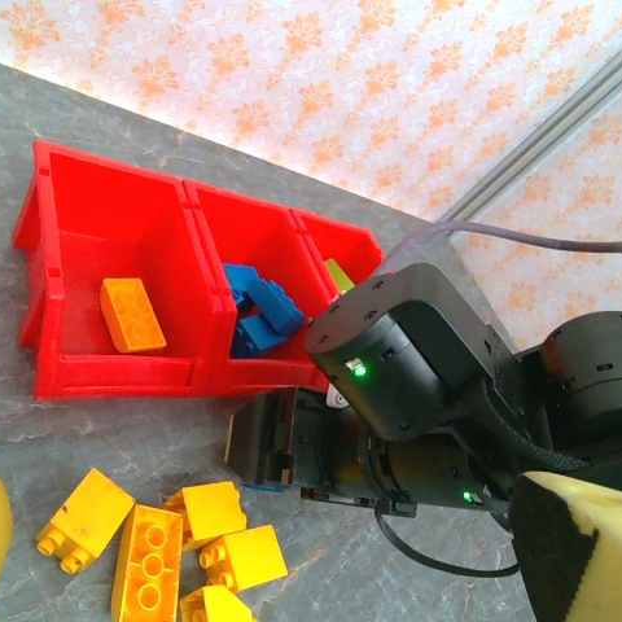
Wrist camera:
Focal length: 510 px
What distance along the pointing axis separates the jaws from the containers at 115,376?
The containers at 115,376 is 21 centimeters ahead.

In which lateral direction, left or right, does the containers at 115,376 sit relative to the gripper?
Left.

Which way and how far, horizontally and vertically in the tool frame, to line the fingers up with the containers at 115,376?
Shift 9 centimeters left and 11 centimeters down.

